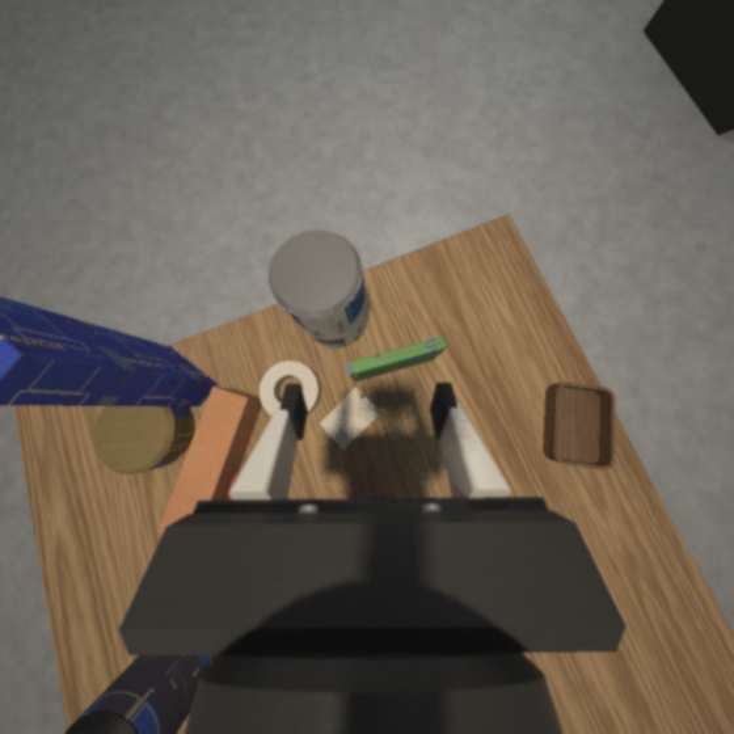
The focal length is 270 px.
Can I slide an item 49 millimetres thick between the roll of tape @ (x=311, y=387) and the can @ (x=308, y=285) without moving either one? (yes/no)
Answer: No
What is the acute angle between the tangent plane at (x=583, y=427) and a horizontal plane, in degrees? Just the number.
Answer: 0
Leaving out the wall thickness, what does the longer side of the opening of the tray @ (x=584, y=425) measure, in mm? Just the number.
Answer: 74
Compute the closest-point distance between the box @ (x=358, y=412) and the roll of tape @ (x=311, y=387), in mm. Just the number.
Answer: 15
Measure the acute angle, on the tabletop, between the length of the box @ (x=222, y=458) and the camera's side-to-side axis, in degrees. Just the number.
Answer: 73
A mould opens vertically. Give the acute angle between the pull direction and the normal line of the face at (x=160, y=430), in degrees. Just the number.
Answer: 1
